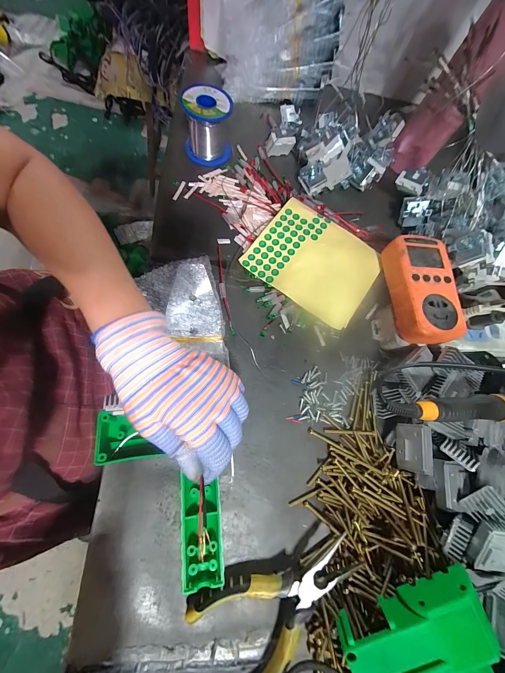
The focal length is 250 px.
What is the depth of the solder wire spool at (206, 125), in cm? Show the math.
Edges: (206, 85), (206, 166)
True span ≈ 11.1 cm
Span in pixels = 166 − 85 = 81 px
Depth = focal length × true span / span in pixels = 250 × 11.1 / 81 = 34.3 cm
